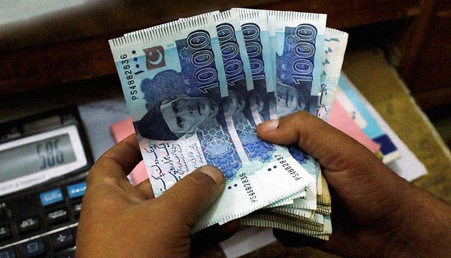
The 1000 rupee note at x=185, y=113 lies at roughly 466 millimetres from the camera.
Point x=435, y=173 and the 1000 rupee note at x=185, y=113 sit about 241 millimetres from each other.
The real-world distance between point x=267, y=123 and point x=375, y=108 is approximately 167 millimetres.
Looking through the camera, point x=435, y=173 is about 563 millimetres away.
